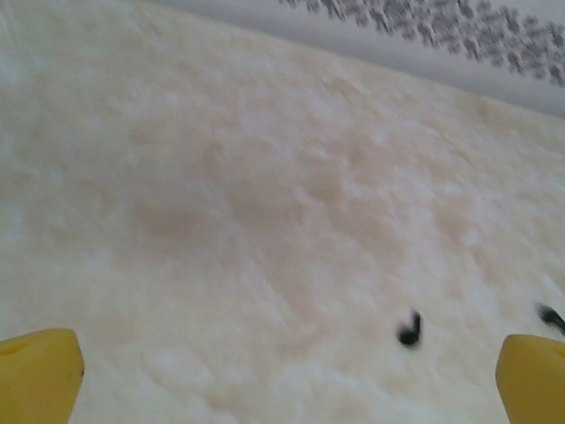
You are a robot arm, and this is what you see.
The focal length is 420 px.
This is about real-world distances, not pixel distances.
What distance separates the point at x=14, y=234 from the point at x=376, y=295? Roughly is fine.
approximately 11 inches
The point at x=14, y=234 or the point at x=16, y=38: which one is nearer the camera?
the point at x=14, y=234
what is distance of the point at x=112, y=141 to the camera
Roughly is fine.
approximately 15 inches
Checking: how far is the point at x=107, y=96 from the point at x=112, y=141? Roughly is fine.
approximately 2 inches
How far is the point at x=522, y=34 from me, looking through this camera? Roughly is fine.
approximately 19 inches
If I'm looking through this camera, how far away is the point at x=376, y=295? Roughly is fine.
approximately 14 inches
